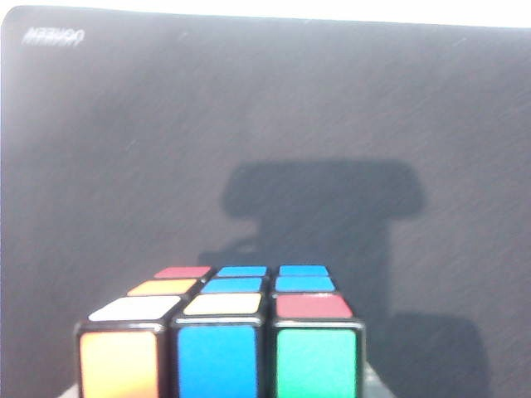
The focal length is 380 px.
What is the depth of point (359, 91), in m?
0.169
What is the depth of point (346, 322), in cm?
7.9
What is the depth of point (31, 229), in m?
0.189
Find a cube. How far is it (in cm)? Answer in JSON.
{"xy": [122, 340], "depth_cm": 7.7}
